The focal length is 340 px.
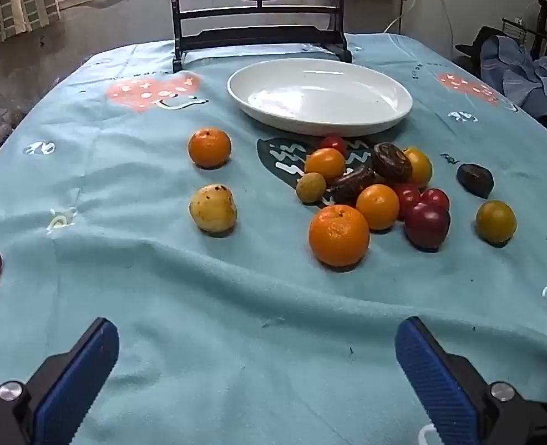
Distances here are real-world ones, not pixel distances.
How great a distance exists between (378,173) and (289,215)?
0.088m

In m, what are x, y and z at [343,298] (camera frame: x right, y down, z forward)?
(0.045, 0.048, 0.210)

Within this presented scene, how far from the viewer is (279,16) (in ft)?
3.800

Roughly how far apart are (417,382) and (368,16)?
1439mm

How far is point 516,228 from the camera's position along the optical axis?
0.281m

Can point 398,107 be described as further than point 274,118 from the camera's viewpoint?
Yes

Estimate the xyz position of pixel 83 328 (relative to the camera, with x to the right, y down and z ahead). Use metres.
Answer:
(-0.133, 0.075, 0.205)

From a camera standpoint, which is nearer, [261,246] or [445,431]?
[445,431]

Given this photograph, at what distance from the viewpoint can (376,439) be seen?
0.489ft

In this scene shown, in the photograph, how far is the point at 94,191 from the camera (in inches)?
12.46

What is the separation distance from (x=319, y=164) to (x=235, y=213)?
0.318 feet

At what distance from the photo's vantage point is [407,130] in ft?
1.379

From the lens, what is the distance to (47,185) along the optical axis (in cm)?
32.0

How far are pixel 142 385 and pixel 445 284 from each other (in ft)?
0.737

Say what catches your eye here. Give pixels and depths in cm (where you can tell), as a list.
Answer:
- white oval plate (390,117)
- smaller orange (377,207): 26.6 cm
- large orange (338,236): 23.7 cm
- spotted yellow pear (213,209): 26.4 cm
- lone orange (209,148): 33.7 cm
- dark red plum (427,225): 25.2 cm

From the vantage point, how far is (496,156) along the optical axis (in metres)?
0.378

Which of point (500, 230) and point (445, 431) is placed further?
point (500, 230)

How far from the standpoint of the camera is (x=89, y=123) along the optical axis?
42.1 centimetres
